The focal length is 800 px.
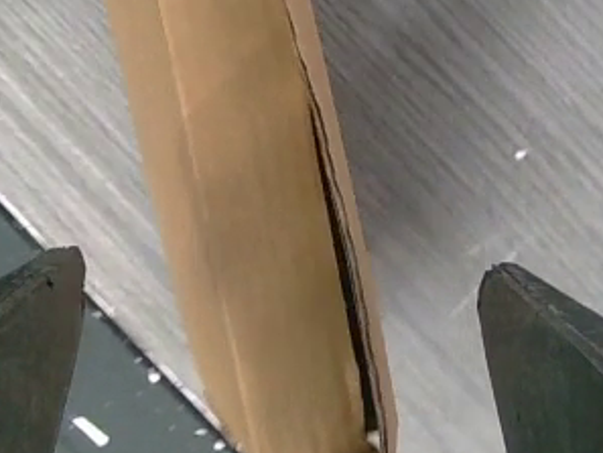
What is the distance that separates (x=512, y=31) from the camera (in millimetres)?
222

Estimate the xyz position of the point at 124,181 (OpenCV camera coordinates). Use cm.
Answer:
(-5.4, -1.4, 24.3)

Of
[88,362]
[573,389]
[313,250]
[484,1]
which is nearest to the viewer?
[573,389]

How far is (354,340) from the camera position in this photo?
0.548ft

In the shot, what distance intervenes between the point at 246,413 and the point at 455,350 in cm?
9.6

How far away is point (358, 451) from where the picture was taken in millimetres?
169

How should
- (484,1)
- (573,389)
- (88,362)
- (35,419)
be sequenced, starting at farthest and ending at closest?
(88,362) → (484,1) → (35,419) → (573,389)

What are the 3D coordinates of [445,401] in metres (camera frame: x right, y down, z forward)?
(0.044, 0.054, 0.249)

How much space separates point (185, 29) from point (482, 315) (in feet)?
0.258

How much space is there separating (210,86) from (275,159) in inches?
0.75

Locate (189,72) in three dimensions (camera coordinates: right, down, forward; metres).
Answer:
(-0.022, -0.030, 0.154)

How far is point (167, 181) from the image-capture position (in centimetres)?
17.7

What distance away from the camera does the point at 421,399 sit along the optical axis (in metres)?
0.250

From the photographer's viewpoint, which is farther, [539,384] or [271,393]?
[271,393]

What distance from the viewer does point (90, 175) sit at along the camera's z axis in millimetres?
244

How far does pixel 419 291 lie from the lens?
0.242 metres

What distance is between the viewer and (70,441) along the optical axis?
265mm

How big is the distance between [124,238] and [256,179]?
10.2 cm

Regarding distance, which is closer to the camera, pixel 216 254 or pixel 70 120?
pixel 216 254

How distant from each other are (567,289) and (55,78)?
0.166m

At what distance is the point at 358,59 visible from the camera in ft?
0.748

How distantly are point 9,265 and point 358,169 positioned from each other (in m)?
0.115

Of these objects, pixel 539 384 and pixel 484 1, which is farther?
pixel 484 1
